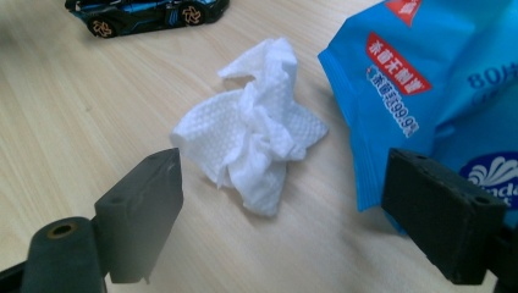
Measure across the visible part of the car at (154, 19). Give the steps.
True size ≈ 12.9 cm
Endpoints: (82, 19), (218, 19)
Size in the image = 218 − 82 = 136 px
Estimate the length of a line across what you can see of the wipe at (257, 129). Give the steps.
True size ≈ 7.4 cm
Endpoints: (215, 182), (295, 82)
Size in the image = √((295 − 215)² + (182 − 82)²) = 128 px
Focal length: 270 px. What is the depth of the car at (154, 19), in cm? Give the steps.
Distance = focal length × true size / size in the image = 270 × 12.9 / 136 = 25.6 cm
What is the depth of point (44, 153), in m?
0.194
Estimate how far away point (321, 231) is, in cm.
13.7
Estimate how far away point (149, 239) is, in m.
0.072
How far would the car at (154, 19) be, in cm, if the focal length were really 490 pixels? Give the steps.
Distance = focal length × true size / size in the image = 490 × 12.9 / 136 = 46.5 cm
